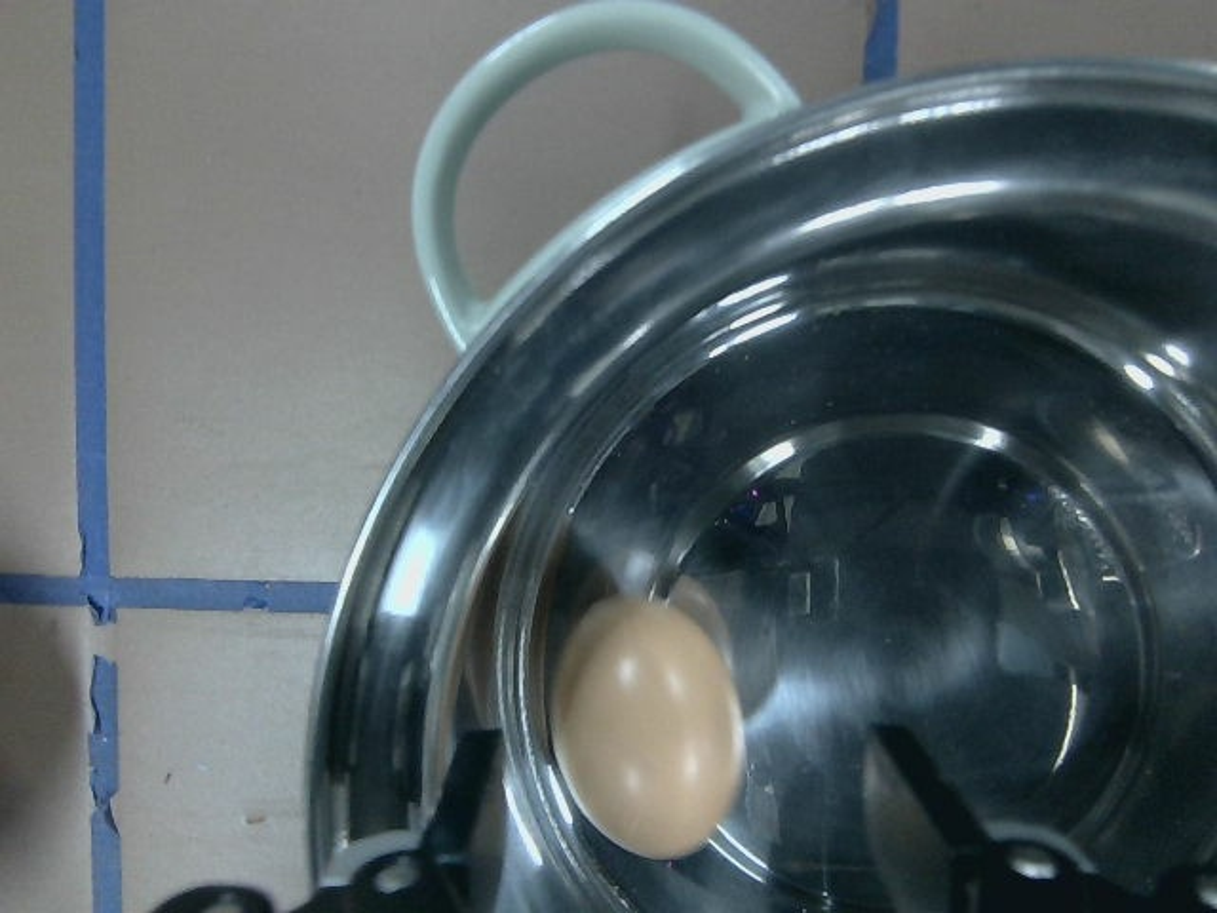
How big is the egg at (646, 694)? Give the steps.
True span ≈ 5.6 cm
Edges: (646, 602), (646, 856)
Apparent span = 856 − 602 = 254 px
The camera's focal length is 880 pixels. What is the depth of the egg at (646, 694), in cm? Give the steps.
Depth = focal length × true span ÷ apparent span = 880 × 5.6 ÷ 254 = 19.4 cm
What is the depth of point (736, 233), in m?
0.147
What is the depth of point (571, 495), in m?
0.189
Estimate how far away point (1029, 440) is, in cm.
22.2
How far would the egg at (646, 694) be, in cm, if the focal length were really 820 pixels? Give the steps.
Depth = focal length × true span ÷ apparent span = 820 × 5.6 ÷ 254 = 18.1 cm
